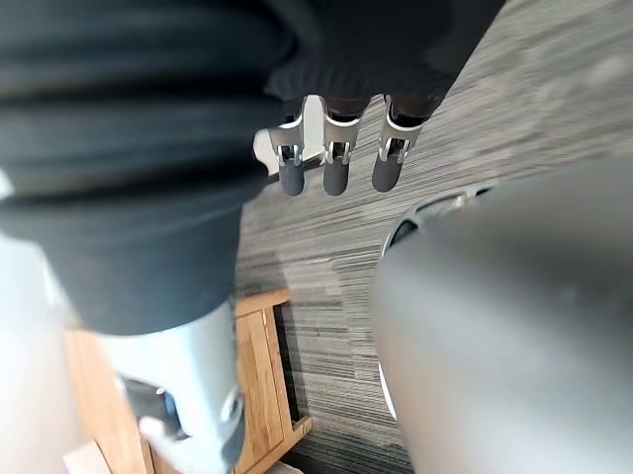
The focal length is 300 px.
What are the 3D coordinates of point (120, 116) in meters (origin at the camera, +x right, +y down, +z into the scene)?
(-0.028, -0.020, 0.045)

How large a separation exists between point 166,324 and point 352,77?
0.072m

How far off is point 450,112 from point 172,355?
69.1 cm

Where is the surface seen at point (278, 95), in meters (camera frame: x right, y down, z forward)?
(-0.006, -0.031, 0.060)

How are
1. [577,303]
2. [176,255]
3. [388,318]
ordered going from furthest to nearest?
[388,318] > [577,303] > [176,255]

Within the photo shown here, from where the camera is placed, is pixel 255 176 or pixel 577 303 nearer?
pixel 255 176

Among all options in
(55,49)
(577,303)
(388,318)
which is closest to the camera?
(55,49)

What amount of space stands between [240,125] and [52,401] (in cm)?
99.6

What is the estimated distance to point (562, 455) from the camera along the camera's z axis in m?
0.076

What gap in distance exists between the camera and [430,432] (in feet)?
0.341

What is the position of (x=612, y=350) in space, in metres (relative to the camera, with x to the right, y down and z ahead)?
(0.086, 0.029, 0.083)

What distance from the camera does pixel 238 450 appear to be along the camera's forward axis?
0.433 feet

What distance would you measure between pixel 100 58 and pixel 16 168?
0.077 feet

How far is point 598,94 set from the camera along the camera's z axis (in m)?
0.466

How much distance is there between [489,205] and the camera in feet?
0.518

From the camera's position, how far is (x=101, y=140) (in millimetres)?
46

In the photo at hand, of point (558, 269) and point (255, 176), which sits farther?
point (558, 269)

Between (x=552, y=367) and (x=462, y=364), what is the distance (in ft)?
0.080

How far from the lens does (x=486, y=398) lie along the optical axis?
9.2 cm

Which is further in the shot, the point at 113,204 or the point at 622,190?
the point at 622,190

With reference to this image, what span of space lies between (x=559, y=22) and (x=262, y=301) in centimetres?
84.4

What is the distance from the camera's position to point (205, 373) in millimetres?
85

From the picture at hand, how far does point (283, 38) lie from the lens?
5.2cm
